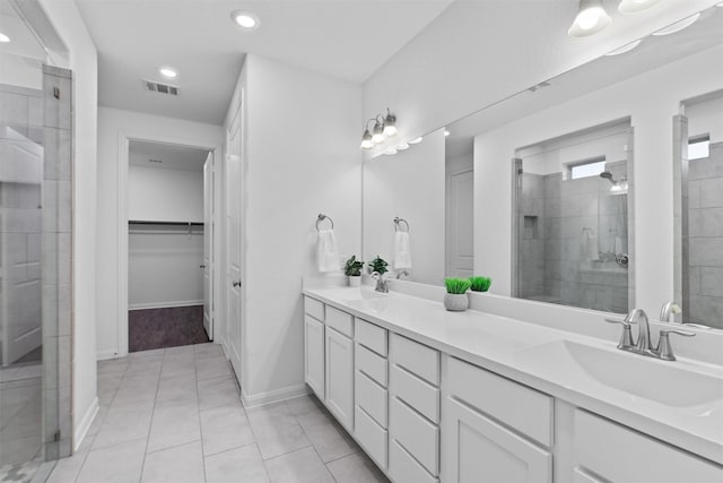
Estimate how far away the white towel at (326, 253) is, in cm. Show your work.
Opposite edges: (324, 229), (329, 272)
True size ≈ 35.0 cm
Size in pixels = √((329 − 324)² + (272 − 229)²) = 43 px
Focal length ≈ 330 px
Depth = focal length × true size / size in pixels = 330 × 35.0 / 43 = 268.6 cm
